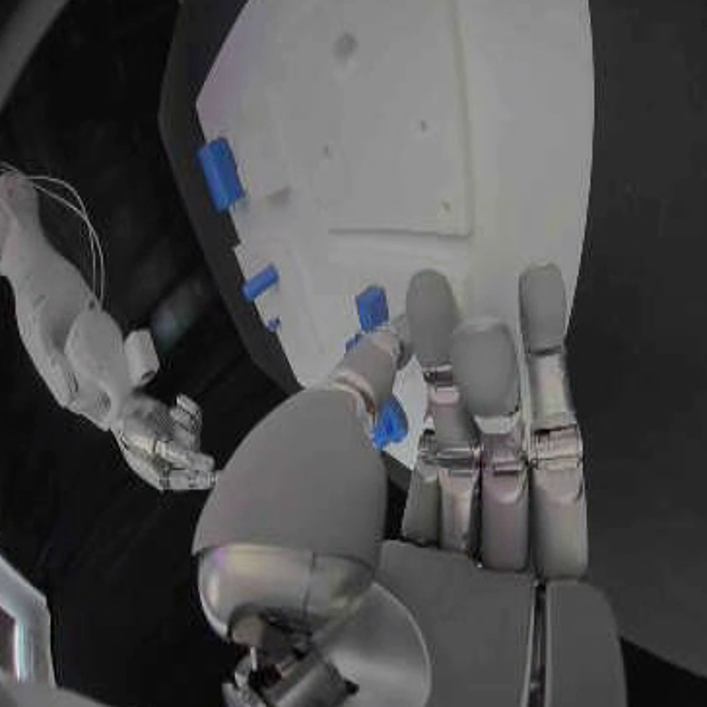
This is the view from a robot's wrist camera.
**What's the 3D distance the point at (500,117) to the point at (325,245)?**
14.8 cm

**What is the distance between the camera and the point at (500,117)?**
8.5 cm

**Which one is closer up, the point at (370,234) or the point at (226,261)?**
the point at (370,234)

